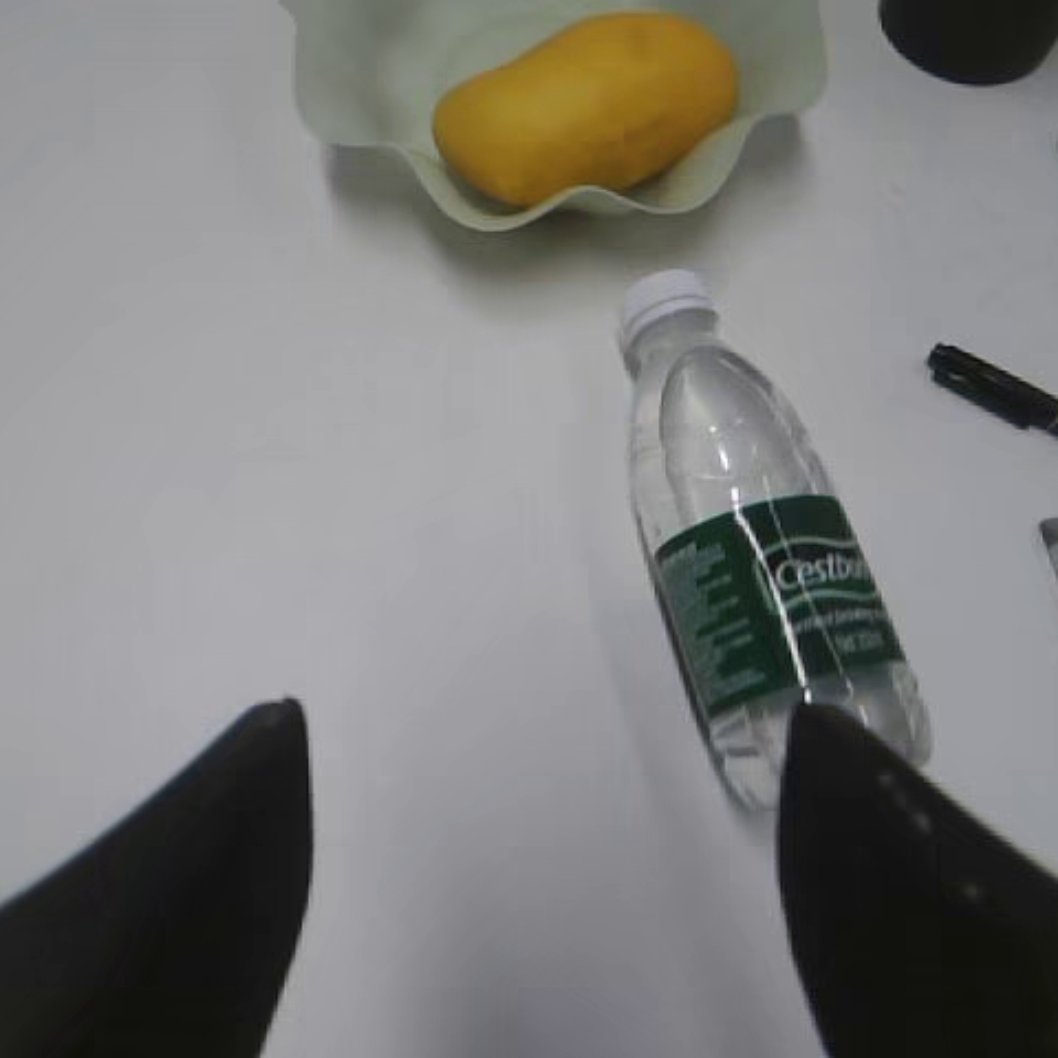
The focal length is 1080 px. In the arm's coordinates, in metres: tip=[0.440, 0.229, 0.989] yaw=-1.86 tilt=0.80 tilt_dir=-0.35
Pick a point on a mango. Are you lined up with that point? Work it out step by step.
Mango: pixel (618, 93)
Where the gripper would land if it went straight down: (476, 907)
Error right in the image ≈ 0.043 m
Error up in the image ≈ 0.274 m
Image right, in the arm's axes = (cos(yaw), sin(yaw)) = (cos(-1.86), sin(-1.86)) = (-0.285, -0.958)
Image up, in the arm's axes = (-sin(yaw), cos(yaw)) = (0.958, -0.285)
Move = error right * image right + error up * image up = 0.043 * (-0.285, -0.958) + 0.274 * (0.958, -0.285) = (0.250, -0.119) m
New position = tip + move = (0.440, 0.229) + (0.250, -0.119) = (0.690, 0.110) m
Distance to move = sqrt(0.250^2 + (-0.119)^2) = 0.277 m
Lined up (within 0.02 m)? 0.277 >= 0.02, so no
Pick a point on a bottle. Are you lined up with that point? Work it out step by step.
Bottle: pixel (770, 596)
Where the gripper would land if it went straight down: (476, 907)
Error right in the image ≈ 0.079 m
Error up in the image ≈ 0.080 m
Image right, in the arm's axes = (cos(yaw), sin(yaw)) = (cos(-1.86), sin(-1.86)) = (-0.285, -0.958)
Image up, in the arm's axes = (-sin(yaw), cos(yaw)) = (0.958, -0.285)
Move = error right * image right + error up * image up = 0.079 * (-0.285, -0.958) + 0.080 * (0.958, -0.285) = (0.054, -0.098) m
New position = tip + move = (0.440, 0.229) + (0.054, -0.098) = (0.494, 0.131) m
Distance to move = sqrt(0.054^2 + (-0.098)^2) = 0.112 m
Lined up (within 0.02 m)? 0.112 >= 0.02, so no
